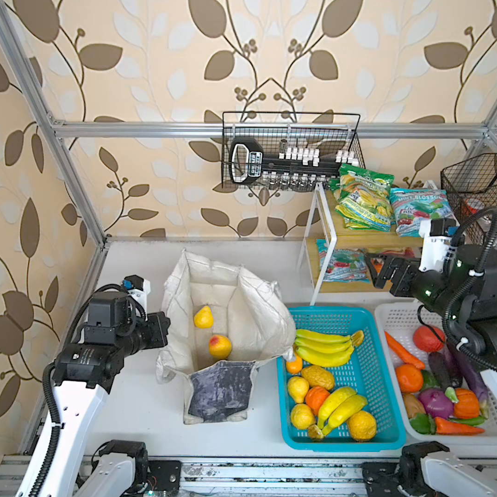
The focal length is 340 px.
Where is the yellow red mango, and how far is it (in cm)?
(220, 346), 90.6 cm
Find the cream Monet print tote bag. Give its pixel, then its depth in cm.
(255, 313), 84.7 cm
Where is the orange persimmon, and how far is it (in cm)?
(316, 396), 81.4 cm
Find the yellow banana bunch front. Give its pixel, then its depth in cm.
(340, 405), 78.6 cm
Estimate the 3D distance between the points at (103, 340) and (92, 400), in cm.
10.8
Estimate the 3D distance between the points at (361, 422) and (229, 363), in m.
0.353
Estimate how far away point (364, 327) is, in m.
0.914
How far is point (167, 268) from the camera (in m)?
0.785
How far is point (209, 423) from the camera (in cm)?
84.0
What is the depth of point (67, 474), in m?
0.419
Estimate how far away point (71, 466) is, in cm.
42.8
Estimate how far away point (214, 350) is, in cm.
90.0
